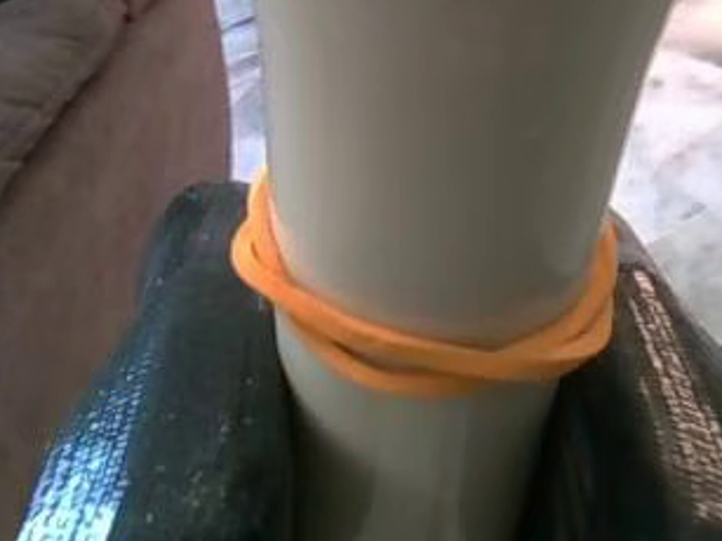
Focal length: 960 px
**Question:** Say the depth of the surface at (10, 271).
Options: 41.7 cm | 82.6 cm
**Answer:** 82.6 cm

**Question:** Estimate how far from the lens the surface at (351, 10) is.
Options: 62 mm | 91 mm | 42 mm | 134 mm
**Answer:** 62 mm

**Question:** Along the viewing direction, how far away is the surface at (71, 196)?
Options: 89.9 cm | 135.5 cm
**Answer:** 89.9 cm

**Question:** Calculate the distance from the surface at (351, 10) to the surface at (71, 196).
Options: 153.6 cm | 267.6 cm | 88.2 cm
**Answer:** 88.2 cm

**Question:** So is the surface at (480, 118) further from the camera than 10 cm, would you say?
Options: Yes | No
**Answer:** No

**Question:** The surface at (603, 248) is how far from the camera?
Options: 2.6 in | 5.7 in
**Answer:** 2.6 in

